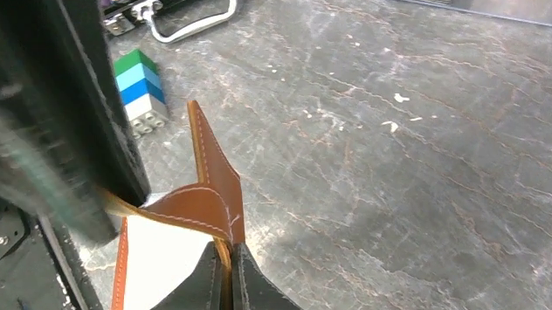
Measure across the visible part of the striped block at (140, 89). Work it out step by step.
Real span ~ 8.6 cm
Opposite edges: (129, 52), (153, 129)
Span in the image = sqrt((153 - 129)**2 + (129 - 52)**2) = 81 px
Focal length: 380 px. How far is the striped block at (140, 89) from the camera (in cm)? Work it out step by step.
Distance = focal length * real span / span in the image = 380 * 8.6 / 81 = 40.3 cm
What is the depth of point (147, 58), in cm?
41.3
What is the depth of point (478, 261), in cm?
26.9
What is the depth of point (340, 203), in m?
0.32
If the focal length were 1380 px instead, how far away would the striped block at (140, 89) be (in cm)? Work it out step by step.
Distance = focal length * real span / span in the image = 1380 * 8.6 / 81 = 146.5 cm
